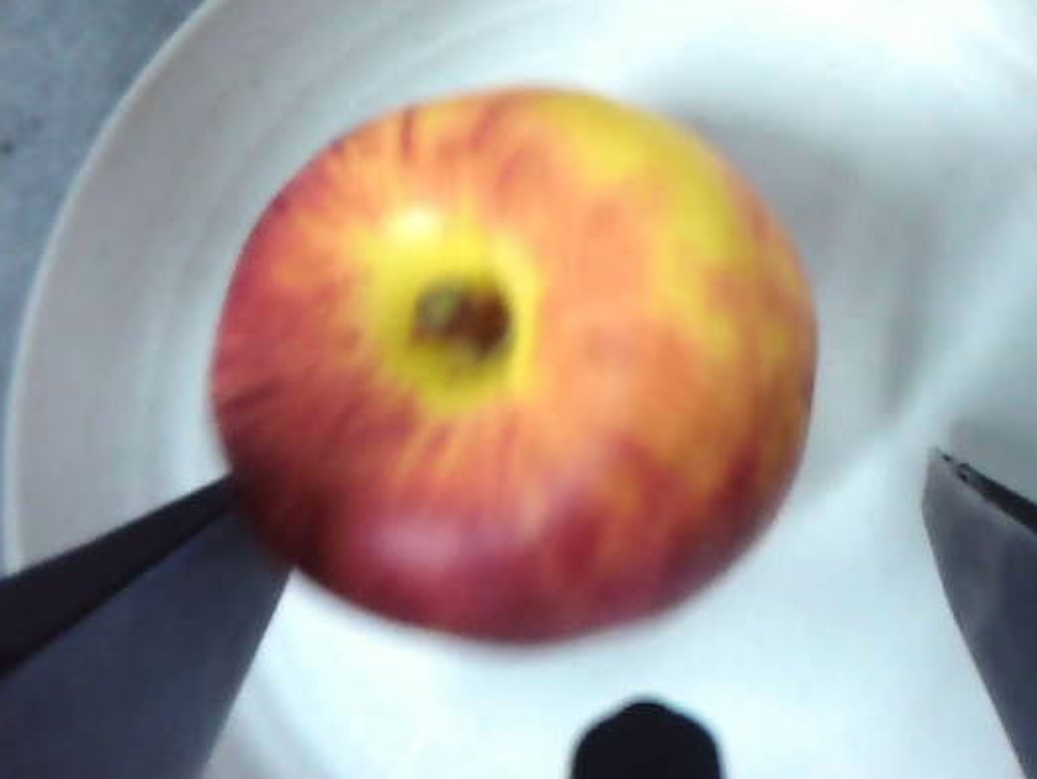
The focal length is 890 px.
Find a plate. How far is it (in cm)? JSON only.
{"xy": [1002, 154], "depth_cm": 13.8}
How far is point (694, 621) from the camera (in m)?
0.145
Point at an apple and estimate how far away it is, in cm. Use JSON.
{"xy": [511, 382], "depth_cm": 9.0}
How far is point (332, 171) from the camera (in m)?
0.101
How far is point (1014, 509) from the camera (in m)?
0.103
